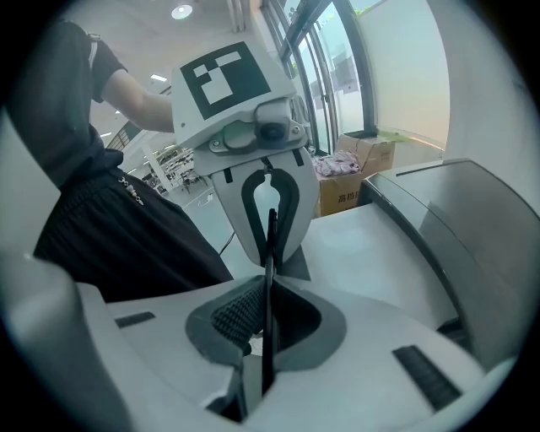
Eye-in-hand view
What's the range from the camera to the spot at (375, 213)? Roughly is fine. Tell me briefly.
Answer: 150 millimetres, roughly.
Is it the case that the spot at (353, 120) lies farther from the camera than the spot at (251, 213)? True or false?
Answer: True.
How far away does the spot at (346, 117) sit from the point where this was shot? Roughly is fine. Tell me briefly.
Answer: Maybe 1342 millimetres.
i need the depth for the spot at (251, 153)
Roughly is fine. Tell me briefly.
Answer: It's 115 millimetres away.
